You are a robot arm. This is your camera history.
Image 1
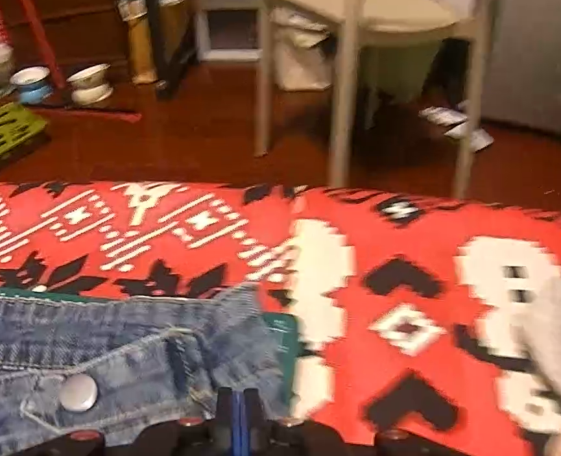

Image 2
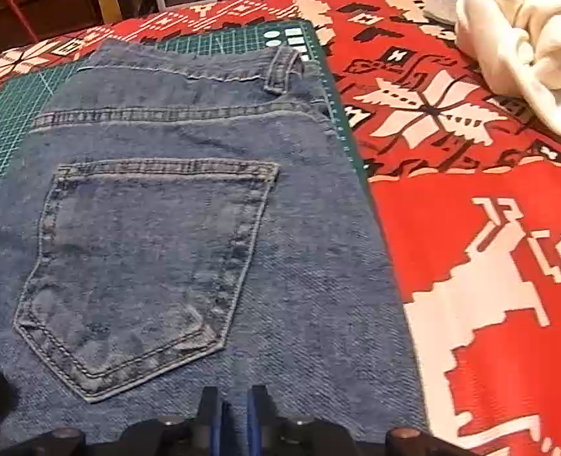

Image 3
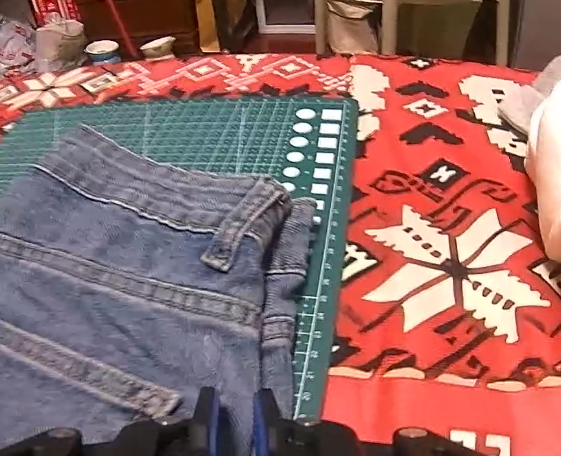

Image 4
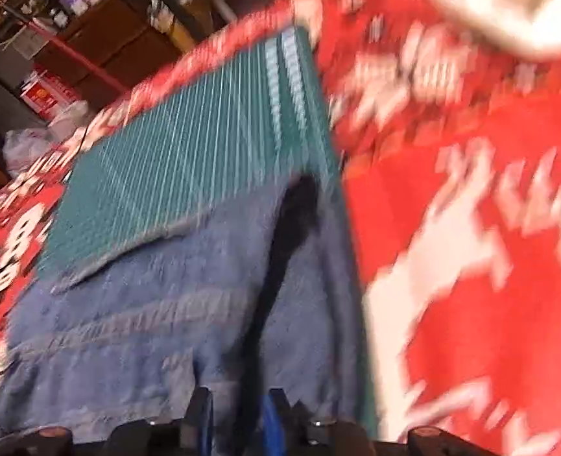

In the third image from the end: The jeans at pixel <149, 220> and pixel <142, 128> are seven centimetres apart.
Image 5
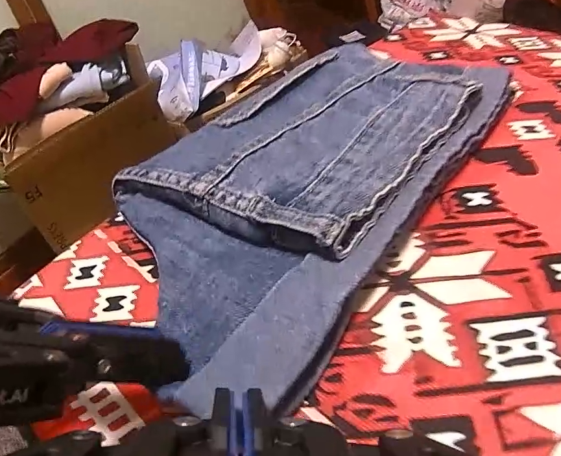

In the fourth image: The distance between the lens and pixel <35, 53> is one hundred seventy-two centimetres.
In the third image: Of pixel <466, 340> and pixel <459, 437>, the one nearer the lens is pixel <459, 437>.
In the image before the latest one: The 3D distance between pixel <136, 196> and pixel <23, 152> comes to one hundred ninety-seven centimetres.
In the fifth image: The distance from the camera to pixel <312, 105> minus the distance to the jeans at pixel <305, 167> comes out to five centimetres.
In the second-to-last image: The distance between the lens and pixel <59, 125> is one hundred eighty-eight centimetres.
